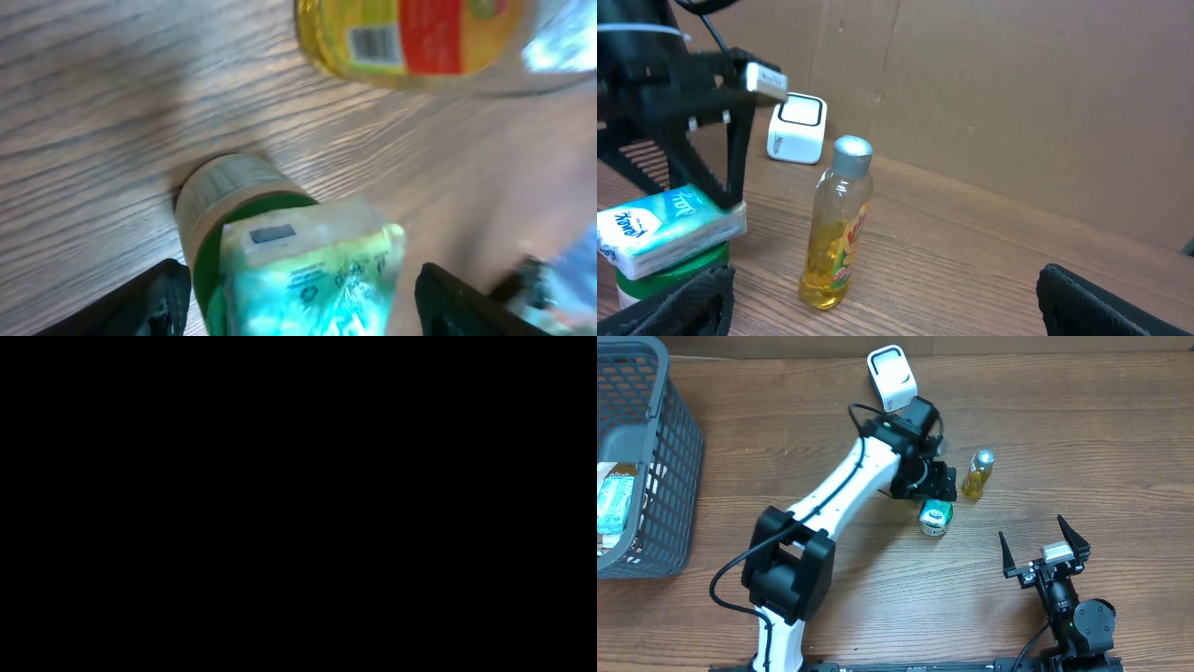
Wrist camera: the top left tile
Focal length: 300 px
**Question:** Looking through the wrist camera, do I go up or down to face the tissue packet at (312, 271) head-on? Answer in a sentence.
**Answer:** The gripper should go up.

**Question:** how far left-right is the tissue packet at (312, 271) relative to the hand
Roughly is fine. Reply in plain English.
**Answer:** 4 mm to the right to line up with the tissue packet at (312, 271).

